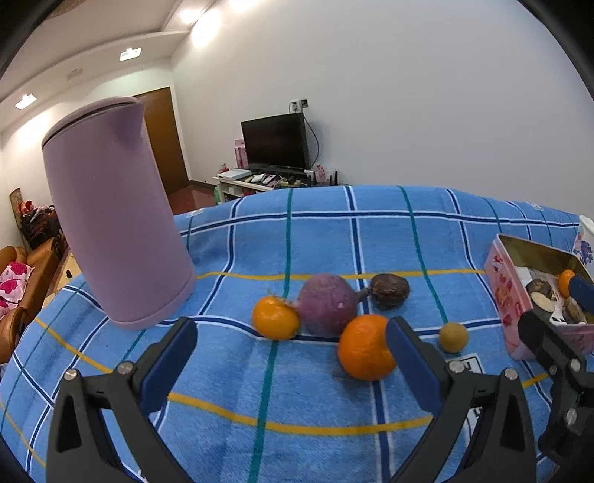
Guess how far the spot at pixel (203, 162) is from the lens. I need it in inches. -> 127.7 inches
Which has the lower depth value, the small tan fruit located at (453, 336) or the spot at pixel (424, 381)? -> The spot at pixel (424, 381)
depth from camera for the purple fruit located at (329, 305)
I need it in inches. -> 6.1 inches
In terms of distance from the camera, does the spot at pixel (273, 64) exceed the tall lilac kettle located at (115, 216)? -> Yes
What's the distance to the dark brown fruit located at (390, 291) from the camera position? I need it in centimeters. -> 18.5 centimeters
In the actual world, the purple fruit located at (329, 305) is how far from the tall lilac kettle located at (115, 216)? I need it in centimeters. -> 19.4 centimeters
